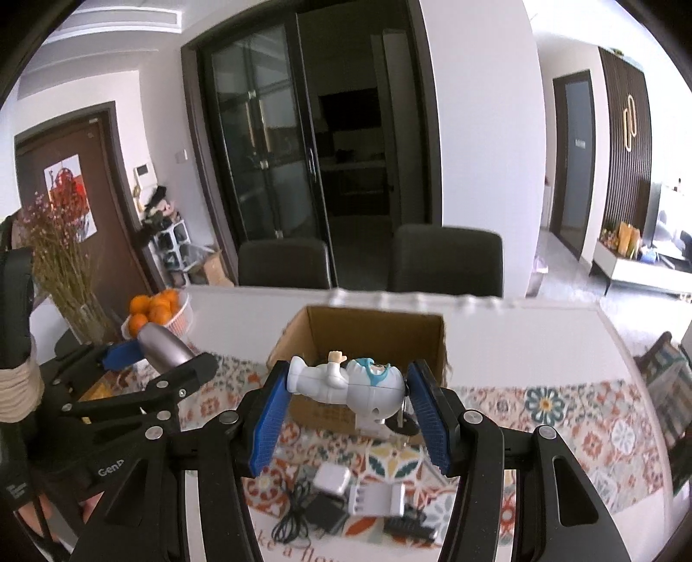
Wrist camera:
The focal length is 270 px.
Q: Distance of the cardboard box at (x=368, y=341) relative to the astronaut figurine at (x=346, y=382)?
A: 36 centimeters
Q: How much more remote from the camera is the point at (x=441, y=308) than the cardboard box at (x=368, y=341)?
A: 19 centimeters
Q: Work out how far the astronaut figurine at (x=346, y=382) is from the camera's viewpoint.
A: 10 centimeters
